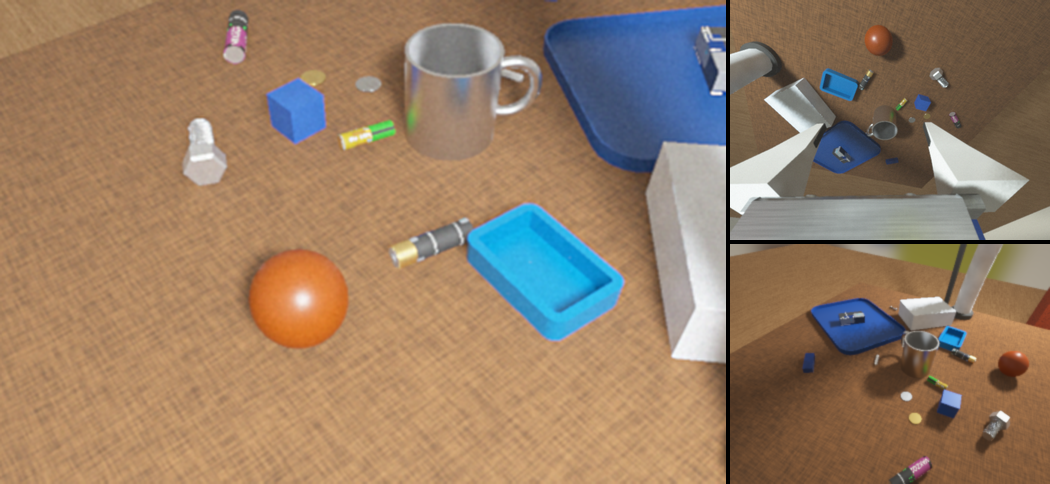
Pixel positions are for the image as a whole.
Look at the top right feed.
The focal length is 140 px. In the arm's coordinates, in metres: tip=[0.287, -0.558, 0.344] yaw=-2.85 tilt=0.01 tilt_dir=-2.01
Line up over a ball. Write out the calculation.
Ball: pixel (878, 40)
Spot straight below the gripper: (882, 45)
Gap right in the picture ≈ -0.008 m
Gap up in the picture ≈ 0.010 m
Picture right, in the arm's axes = (cos(yaw), sin(yaw)) = (cos(-2.85), sin(-2.85)) = (-0.958, -0.287)
Picture up, in the arm's axes = (-sin(yaw), cos(yaw)) = (0.287, -0.958)
Move = gap right * picture right + gap up * picture up = -0.008 * (-0.958, -0.287) + 0.010 * (0.287, -0.958) = (0.011, -0.007) m
New position = tip + move = (0.287, -0.558) + (0.011, -0.007) = (0.298, -0.565) m
Distance to move = sqrt(0.011^2 + (-0.007)^2) = 0.013 m
Lined up to begin with (within 0.02 m)? 0.013 < 0.02, so yes
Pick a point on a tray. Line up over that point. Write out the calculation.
Tray: pixel (838, 85)
Spot straight below the gripper: (882, 45)
Gap right in the picture ≈ -0.141 m
Gap up in the picture ≈ -0.123 m
Picture right, in the arm's axes = (cos(yaw), sin(yaw)) = (cos(-2.85), sin(-2.85)) = (-0.958, -0.287)
Picture up, in the arm's axes = (-sin(yaw), cos(yaw)) = (0.287, -0.958)
Move = gap right * picture right + gap up * picture up = -0.141 * (-0.958, -0.287) + (-0.123) * (0.287, -0.958) = (0.100, 0.158) m
New position = tip + move = (0.287, -0.558) + (0.100, 0.158) = (0.387, -0.400) m
Distance to move = sqrt(0.100^2 + 0.158^2) = 0.187 m
Lined up to begin with (within 0.02 m)? 0.187 >= 0.02, so no
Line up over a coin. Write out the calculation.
Coin: pixel (911, 120)
Spot straight below the gripper: (882, 45)
Gap right in the picture ≈ 0.098 m
Gap up in the picture ≈ -0.268 m
Picture right, in the arm's axes = (cos(yaw), sin(yaw)) = (cos(-2.85), sin(-2.85)) = (-0.958, -0.287)
Picture up, in the arm's axes = (-sin(yaw), cos(yaw)) = (0.287, -0.958)
Move = gap right * picture right + gap up * picture up = 0.098 * (-0.958, -0.287) + (-0.268) * (0.287, -0.958) = (-0.171, 0.229) m
New position = tip + move = (0.287, -0.558) + (-0.171, 0.229) = (0.116, -0.329) m
Distance to move = sqrt((-0.171)^2 + 0.229^2) = 0.286 m
Lined up to begin with (within 0.02 m)? 0.286 >= 0.02, so no
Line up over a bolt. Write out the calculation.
Bolt: pixel (938, 76)
Spot straight below the gripper: (882, 45)
Gap right in the picture ≈ 0.152 m
Gap up in the picture ≈ -0.091 m
Picture right, in the arm's axes = (cos(yaw), sin(yaw)) = (cos(-2.85), sin(-2.85)) = (-0.958, -0.287)
Picture up, in the arm's axes = (-sin(yaw), cos(yaw)) = (0.287, -0.958)
Move = gap right * picture right + gap up * picture up = 0.152 * (-0.958, -0.287) + (-0.091) * (0.287, -0.958) = (-0.172, 0.044) m
New position = tip + move = (0.287, -0.558) + (-0.172, 0.044) = (0.115, -0.514) m
Distance to move = sqrt((-0.172)^2 + 0.044^2) = 0.178 m
Lined up to begin with (within 0.02 m)? 0.178 >= 0.02, so no
